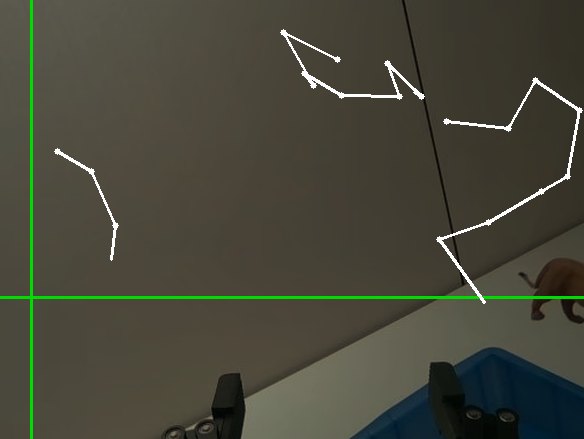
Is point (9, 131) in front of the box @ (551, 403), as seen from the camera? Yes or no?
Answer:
No
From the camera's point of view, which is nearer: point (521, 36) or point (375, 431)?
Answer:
Point (375, 431)
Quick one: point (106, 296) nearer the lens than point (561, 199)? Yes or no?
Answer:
Yes
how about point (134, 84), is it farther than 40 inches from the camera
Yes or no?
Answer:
No
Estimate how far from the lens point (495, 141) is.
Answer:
25.6 inches
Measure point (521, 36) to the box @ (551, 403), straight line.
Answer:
20.0 inches
